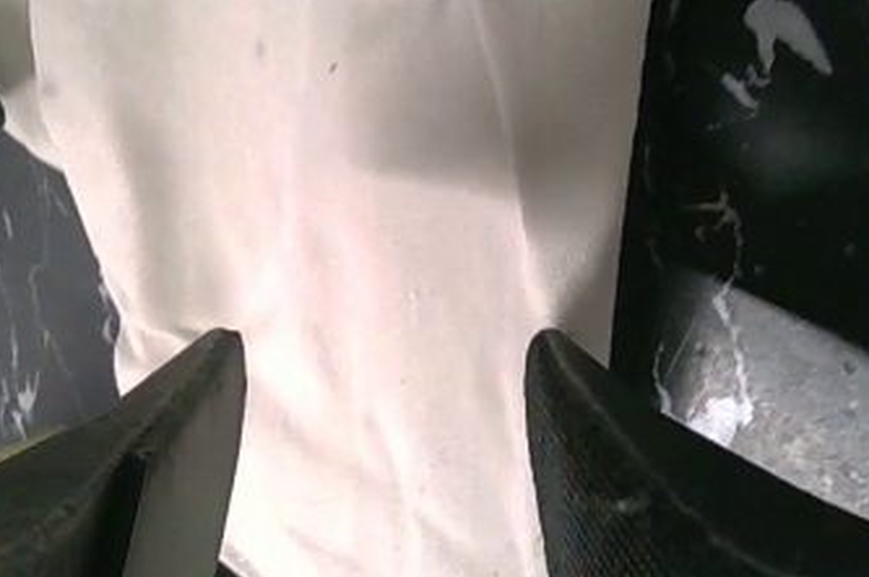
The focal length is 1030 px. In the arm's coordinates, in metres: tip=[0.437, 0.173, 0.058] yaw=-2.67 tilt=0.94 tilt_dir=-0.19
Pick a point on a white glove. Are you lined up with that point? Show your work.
White glove: pixel (339, 146)
Where the gripper would land if it went straight down: (481, 311)
Offset right in the picture ≈ -0.028 m
Offset up in the picture ≈ 0.021 m
Picture right, in the arm's axes = (cos(yaw), sin(yaw)) = (cos(-2.67), sin(-2.67)) = (-0.891, -0.454)
Picture up, in the arm's axes = (-sin(yaw), cos(yaw)) = (0.454, -0.891)
Move = offset right · picture right + offset up · picture up = -0.028 · (-0.891, -0.454) + 0.021 · (0.454, -0.891) = (0.034, -0.006) m
Target = tip + move = (0.437, 0.173) + (0.034, -0.006) = (0.471, 0.167) m
Distance to move = √(0.034² + (-0.006)²) = 0.035 m
Lined up (within 0.02 m)? 0.035 ≥ 0.02, so no
